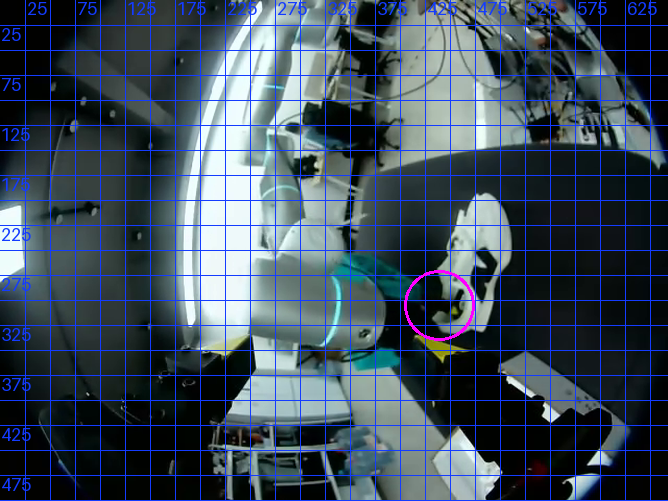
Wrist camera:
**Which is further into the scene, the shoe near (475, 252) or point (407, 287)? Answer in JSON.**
{"result": "point (407, 287)"}

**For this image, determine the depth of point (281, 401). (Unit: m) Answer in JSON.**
{"result_m": 2.6}

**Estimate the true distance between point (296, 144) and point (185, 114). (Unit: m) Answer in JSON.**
{"result_m": 1.9}

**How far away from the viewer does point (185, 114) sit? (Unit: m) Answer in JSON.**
{"result_m": 2.2}

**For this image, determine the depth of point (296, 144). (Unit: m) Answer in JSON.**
{"result_m": 3.0}

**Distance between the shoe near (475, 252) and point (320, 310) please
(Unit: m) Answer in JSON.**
{"result_m": 0.3}

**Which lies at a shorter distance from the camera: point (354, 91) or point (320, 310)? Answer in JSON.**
{"result": "point (320, 310)"}

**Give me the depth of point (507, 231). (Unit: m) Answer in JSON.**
{"result_m": 0.3}

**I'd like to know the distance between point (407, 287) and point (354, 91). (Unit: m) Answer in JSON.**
{"result_m": 3.1}

